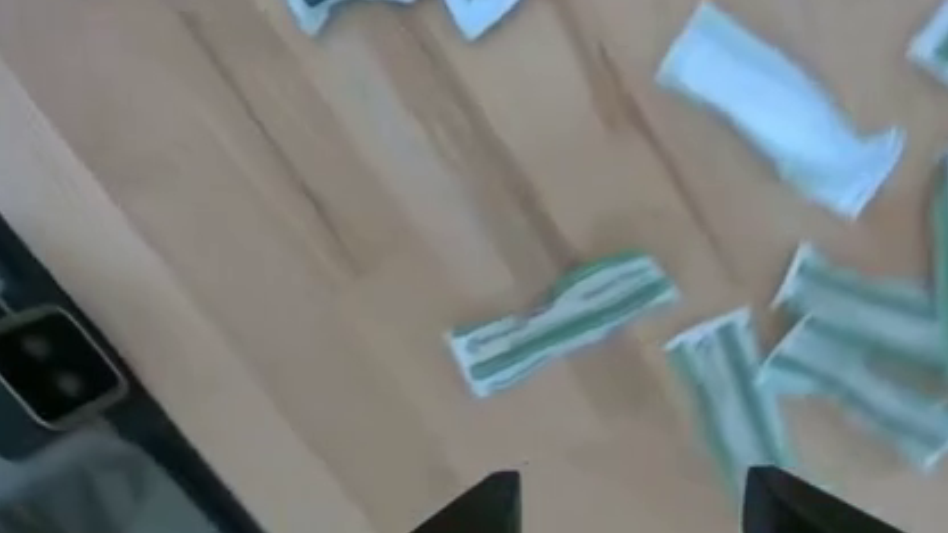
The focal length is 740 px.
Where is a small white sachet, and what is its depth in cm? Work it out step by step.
Position in the image: (725, 69)
Edge pixels: (674, 43), (880, 181)
Span in the image = sqrt((880 - 674)^2 + (181 - 43)^2) = 248 px
Actual span ≈ 8.6 cm
Distance from the camera = focal length * actual span / span in the image = 740 * 8.6 / 248 = 25.7 cm
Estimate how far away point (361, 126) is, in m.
0.262
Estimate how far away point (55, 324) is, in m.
0.277
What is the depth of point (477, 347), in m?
0.286
